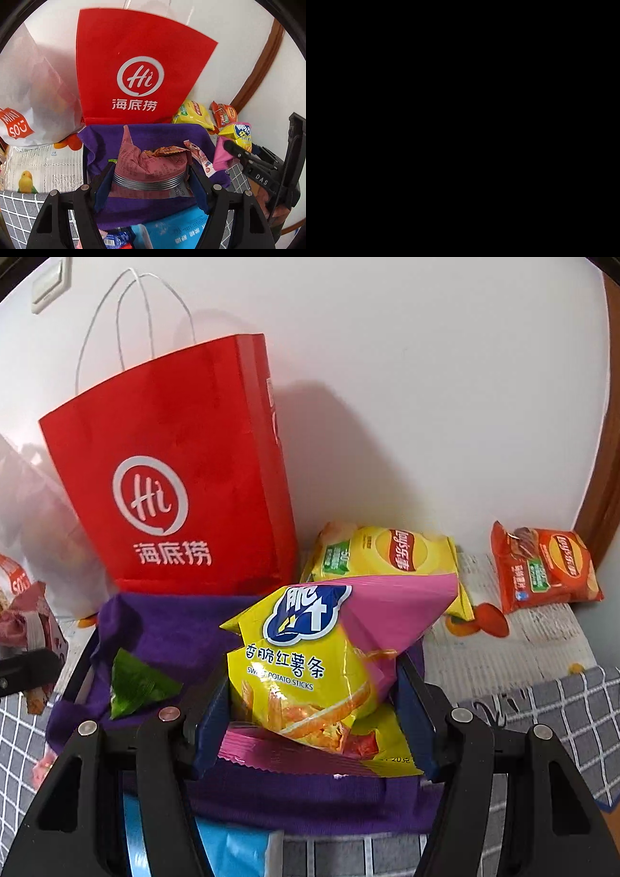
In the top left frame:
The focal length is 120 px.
how far behind the crumpled dusty-red snack packet located at <151, 163>, depth-wise, is the purple-lined box located at <153, 134>? [cm]
=> 19.9
Please give distance of the crumpled dusty-red snack packet located at <151, 163> from the purple-lined box located at <153, 134>. [cm]
=> 20.0
how far away is the spot at pixel <223, 70> from the red paper bag located at <132, 76>
[cm]
=> 38.8
Which is the more faraway one, the blue packet located at <176, 230> or the red paper bag located at <132, 76>?
=> red paper bag
distance from camera to the spot at pixel <175, 100>? [cm]
=> 24.9
Find the distance between the spot at pixel <210, 109> and the blue packet located at <176, 230>. [cm]
=> 52.3
